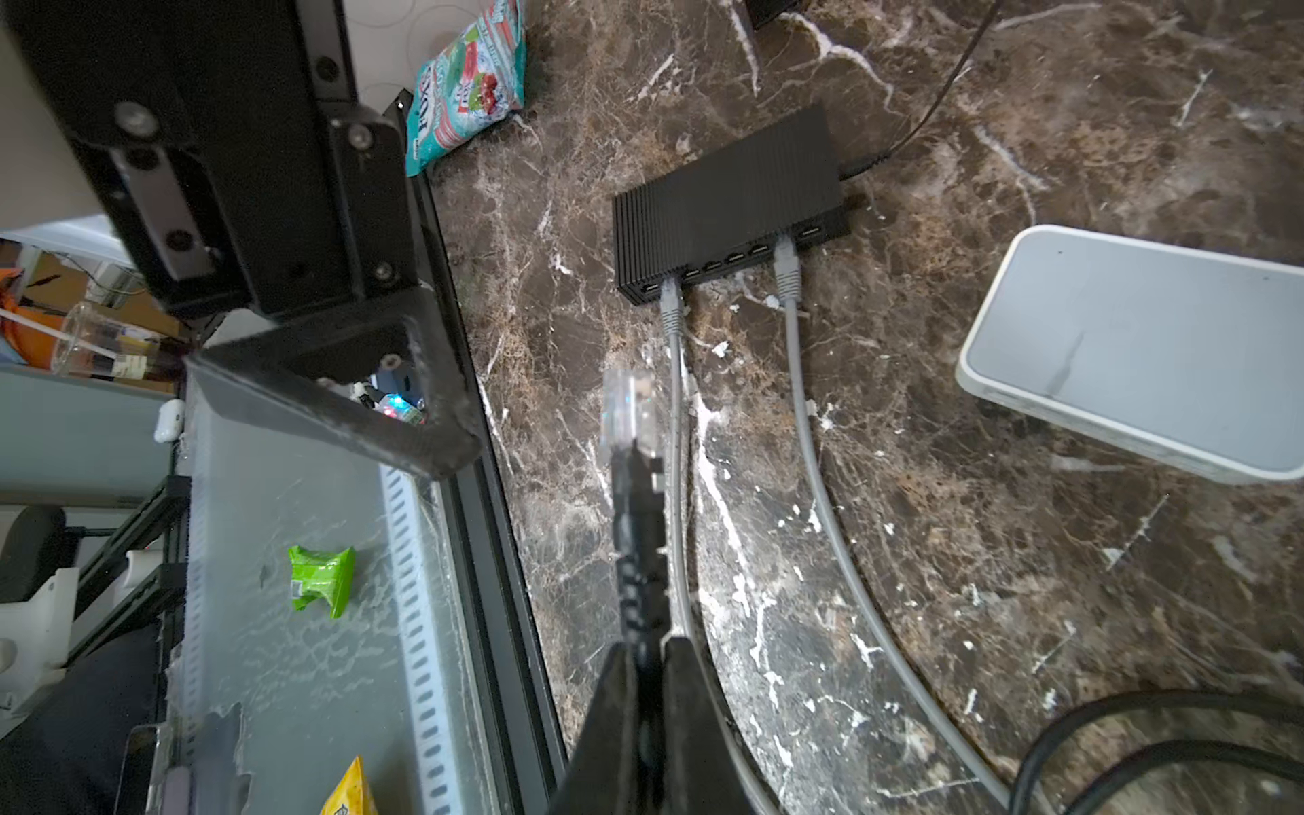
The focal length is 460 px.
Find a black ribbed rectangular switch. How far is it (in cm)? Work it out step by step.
Position in the image: (699, 225)
Edges: (614, 244), (837, 167)
Apparent size = sqrt((837 - 614)^2 + (244 - 167)^2) = 236 px
Physical size: about 13.7 cm
Depth = focal length * physical size / apparent size = 460 * 13.7 / 236 = 26.7 cm
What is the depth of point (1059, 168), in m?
0.215
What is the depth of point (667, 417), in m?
0.288
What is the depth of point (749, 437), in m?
0.261
